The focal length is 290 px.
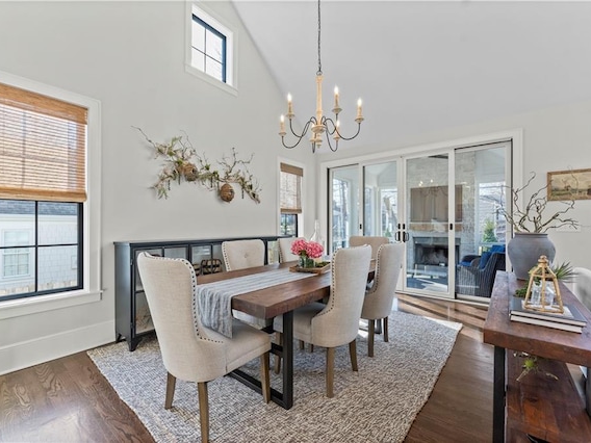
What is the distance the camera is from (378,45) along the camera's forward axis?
3724 millimetres

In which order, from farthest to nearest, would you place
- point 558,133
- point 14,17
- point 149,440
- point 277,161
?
point 277,161
point 558,133
point 14,17
point 149,440

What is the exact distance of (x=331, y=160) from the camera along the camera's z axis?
5.57m

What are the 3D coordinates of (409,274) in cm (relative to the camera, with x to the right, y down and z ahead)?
(186, 86, 480)

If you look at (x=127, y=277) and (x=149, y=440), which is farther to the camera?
(x=127, y=277)

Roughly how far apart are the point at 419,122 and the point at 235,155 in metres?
2.79

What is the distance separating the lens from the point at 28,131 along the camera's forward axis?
2.30m

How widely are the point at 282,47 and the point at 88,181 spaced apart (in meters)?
3.22

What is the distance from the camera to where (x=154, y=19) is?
3.17 m

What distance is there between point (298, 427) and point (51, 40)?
11.6ft

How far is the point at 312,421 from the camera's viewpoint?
5.49 ft

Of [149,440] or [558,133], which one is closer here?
[149,440]

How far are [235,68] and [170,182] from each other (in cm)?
203

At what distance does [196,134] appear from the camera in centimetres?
359

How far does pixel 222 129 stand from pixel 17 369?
3186 millimetres

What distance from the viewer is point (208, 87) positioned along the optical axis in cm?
377

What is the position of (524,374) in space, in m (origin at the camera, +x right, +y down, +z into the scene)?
(1.22, 0.82, 1.58)

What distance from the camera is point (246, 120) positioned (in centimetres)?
431

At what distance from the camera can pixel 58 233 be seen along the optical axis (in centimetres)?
256

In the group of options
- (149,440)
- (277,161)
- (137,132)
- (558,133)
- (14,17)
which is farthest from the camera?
(277,161)

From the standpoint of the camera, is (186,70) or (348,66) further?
(348,66)

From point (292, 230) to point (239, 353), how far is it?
3811mm

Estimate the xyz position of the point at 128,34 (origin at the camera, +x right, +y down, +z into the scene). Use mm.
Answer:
(-1731, -1932, 2955)
